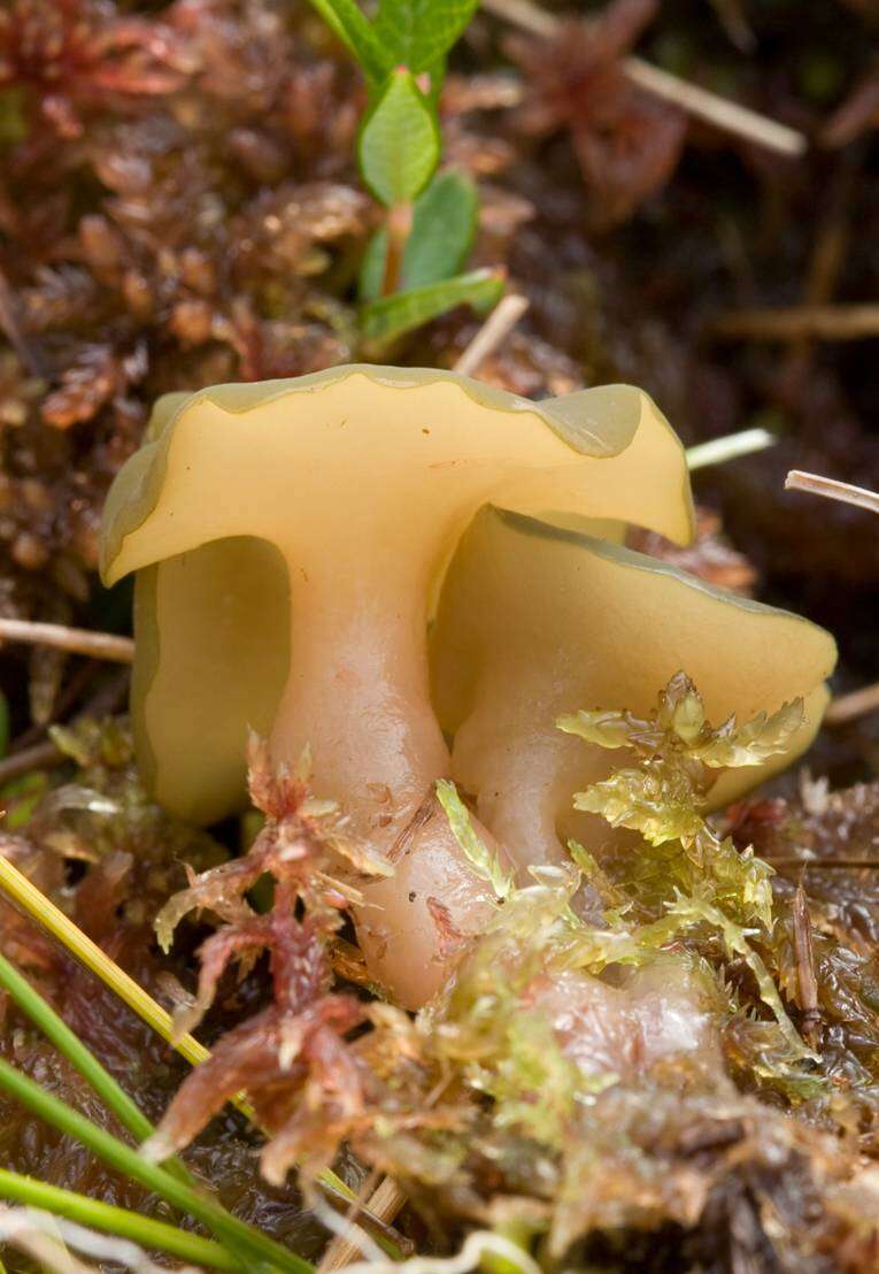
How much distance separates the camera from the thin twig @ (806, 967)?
around 0.090 m
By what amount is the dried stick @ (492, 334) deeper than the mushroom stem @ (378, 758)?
around 0.025 m
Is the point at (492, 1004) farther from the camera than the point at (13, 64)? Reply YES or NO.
NO
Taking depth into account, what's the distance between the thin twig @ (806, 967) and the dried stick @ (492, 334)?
around 0.046 m
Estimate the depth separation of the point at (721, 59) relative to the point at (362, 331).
around 0.035 m
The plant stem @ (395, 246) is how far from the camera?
around 0.113 m
